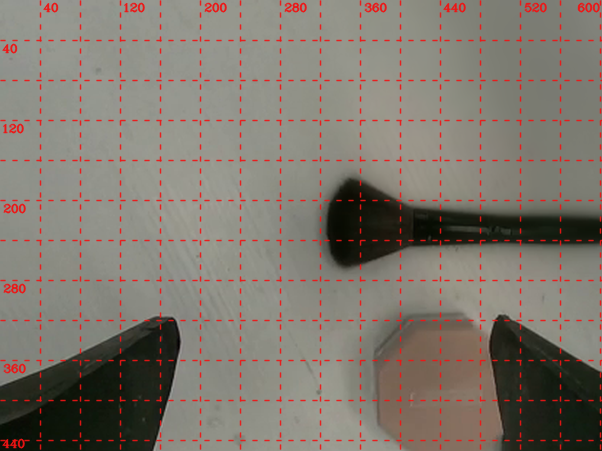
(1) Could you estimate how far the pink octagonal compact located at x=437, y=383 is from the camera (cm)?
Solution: 24.7
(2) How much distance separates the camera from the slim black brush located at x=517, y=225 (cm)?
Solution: 25.8
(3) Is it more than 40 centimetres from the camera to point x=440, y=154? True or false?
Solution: false
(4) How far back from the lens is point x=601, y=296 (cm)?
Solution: 26.5
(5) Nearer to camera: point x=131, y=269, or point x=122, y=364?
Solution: point x=122, y=364
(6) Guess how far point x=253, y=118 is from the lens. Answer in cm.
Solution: 27.3
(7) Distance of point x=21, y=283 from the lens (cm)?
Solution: 28.9
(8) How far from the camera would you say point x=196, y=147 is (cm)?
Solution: 27.6
